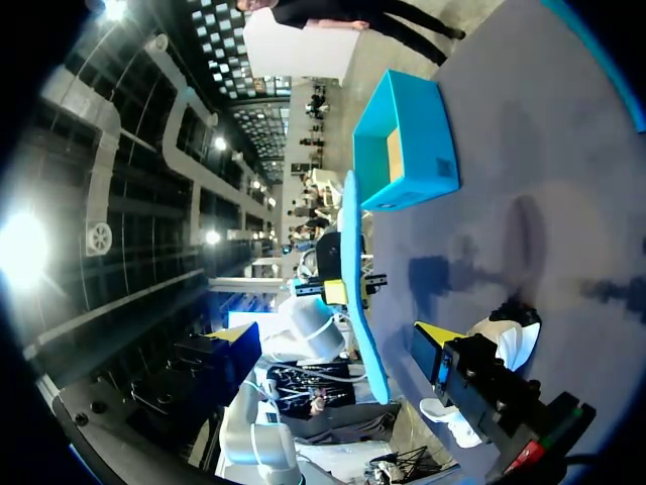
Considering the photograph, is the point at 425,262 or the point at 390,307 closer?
the point at 425,262

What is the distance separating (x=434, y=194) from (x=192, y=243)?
262.85 inches

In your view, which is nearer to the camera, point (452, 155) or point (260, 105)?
point (452, 155)

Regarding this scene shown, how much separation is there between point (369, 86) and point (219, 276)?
6898 millimetres

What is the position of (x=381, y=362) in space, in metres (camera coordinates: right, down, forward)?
(0.043, 0.111, 0.183)

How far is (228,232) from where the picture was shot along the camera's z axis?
22.216 feet

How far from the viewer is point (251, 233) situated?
7.229m

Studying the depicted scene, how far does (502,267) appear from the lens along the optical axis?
11.08 inches

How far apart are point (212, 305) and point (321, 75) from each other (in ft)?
25.831

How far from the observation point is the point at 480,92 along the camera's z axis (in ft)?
0.845

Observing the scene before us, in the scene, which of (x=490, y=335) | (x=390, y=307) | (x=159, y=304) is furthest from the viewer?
(x=159, y=304)

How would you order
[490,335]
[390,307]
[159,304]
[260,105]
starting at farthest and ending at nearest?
1. [260,105]
2. [159,304]
3. [390,307]
4. [490,335]

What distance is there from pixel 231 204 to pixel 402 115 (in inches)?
307.45

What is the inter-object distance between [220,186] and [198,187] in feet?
3.535

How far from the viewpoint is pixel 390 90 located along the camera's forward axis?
0.438 meters

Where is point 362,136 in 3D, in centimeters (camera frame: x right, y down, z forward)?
(9.5, -41.3, 70.7)

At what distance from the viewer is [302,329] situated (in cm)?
44.0

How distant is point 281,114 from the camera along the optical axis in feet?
20.127

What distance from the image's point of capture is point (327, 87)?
5.403m

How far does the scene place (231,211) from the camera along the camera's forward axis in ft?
22.765

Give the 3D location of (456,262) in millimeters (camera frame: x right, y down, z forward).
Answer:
(260, 30, 410)

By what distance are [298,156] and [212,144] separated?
9.946 feet

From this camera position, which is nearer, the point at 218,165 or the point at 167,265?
the point at 167,265
